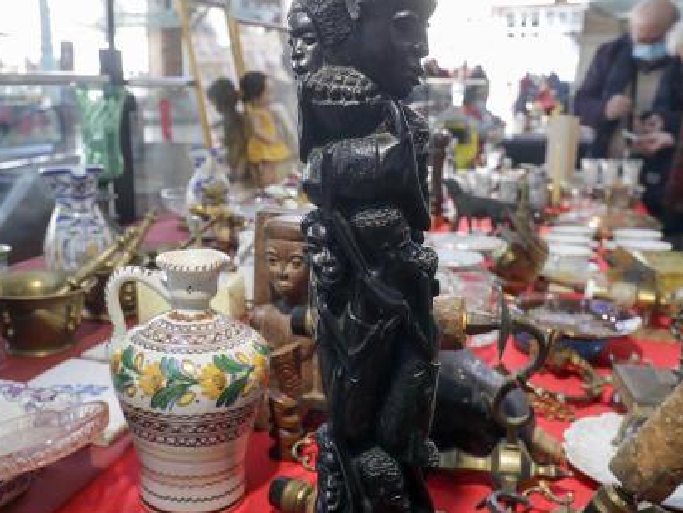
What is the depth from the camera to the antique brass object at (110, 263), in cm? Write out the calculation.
Edges: (152, 213), (90, 319)
Actual size across the view ≈ 28.6 cm
Size in pixels = √((152 - 90)² + (319 - 213)²) = 123 px
Focal length ≈ 690 px
Depth = focal length × actual size / size in pixels = 690 × 28.6 / 123 = 160.4 cm
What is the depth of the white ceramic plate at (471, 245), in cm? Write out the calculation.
Edges: (428, 240), (505, 246)
Actual size across the view ≈ 23.9 cm
Size in pixels = √((505 - 428)² + (246 - 240)²) = 77 px
Depth = focal length × actual size / size in pixels = 690 × 23.9 / 77 = 214.2 cm
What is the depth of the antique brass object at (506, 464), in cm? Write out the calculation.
Edges: (434, 466), (558, 466)
Actual size across the view ≈ 18.1 cm
Size in pixels = 558 - 434 = 124 px
Depth = focal length × actual size / size in pixels = 690 × 18.1 / 124 = 100.7 cm
